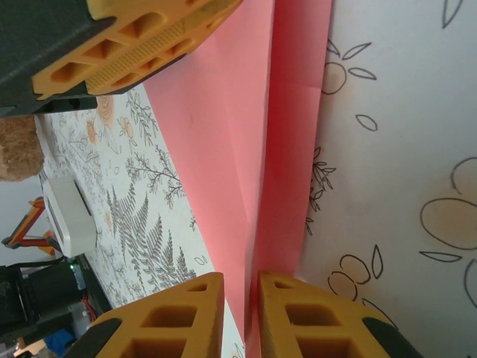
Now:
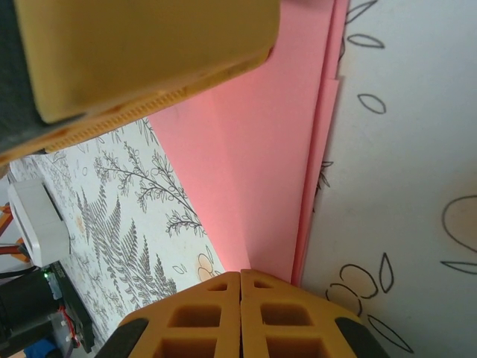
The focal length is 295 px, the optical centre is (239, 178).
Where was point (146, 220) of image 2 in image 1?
[172, 216]
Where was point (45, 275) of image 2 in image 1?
[71, 266]
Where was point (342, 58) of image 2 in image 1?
[344, 85]
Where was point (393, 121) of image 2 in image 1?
[382, 137]
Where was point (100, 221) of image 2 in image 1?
[128, 216]
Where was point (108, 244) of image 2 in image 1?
[134, 237]
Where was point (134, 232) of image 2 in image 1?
[160, 226]
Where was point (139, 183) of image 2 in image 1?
[167, 182]
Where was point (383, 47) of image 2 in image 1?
[375, 79]
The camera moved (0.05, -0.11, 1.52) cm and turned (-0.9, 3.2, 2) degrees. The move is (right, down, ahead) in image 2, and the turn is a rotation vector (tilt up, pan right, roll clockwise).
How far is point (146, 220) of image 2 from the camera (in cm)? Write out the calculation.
In image 1: (172, 216)
Lens distortion: small
Without the rotation = (172, 216) rotated by (0.9, -3.2, -2) degrees = (156, 214)
Parallax in x = 156 - 146 = 10 px
Pixels from centre = 156 - 239 = -83 px
Depth = (focal length · move right - pixels from centre · move ahead) / parallax = (295 · 0.05 - (-83) · 1.52) / 10 = (14.75 - (-126.16)) / 10 = 140.91 / 10 = 14.1 cm
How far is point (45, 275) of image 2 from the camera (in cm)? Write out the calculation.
In image 1: (71, 266)
Lens distortion: small
Without the rotation = (71, 266) rotated by (0.9, -3.2, -2) degrees = (53, 270)
Parallax in x = 53 - 45 = 8 px, too small to triangulate
Depth by eye ≈ 38.5 cm
